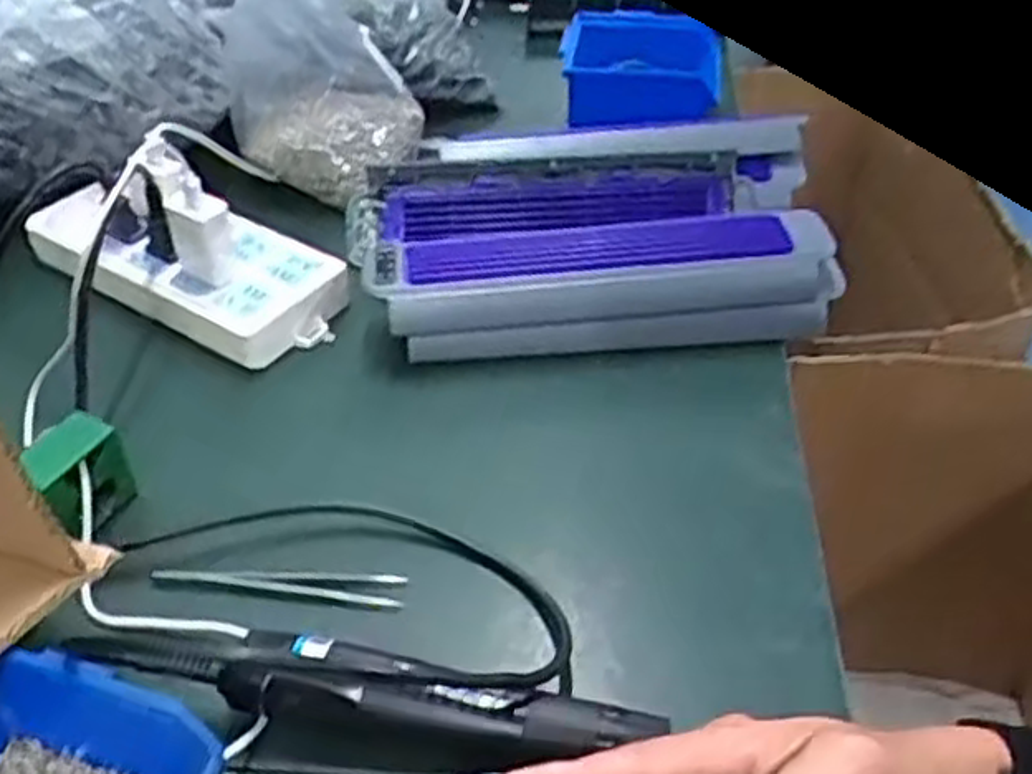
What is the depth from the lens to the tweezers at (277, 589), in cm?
54.1
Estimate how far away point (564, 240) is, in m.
0.678
